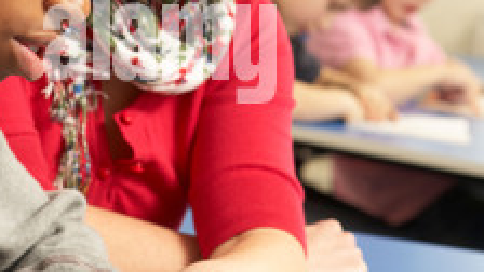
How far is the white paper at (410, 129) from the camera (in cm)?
274.6
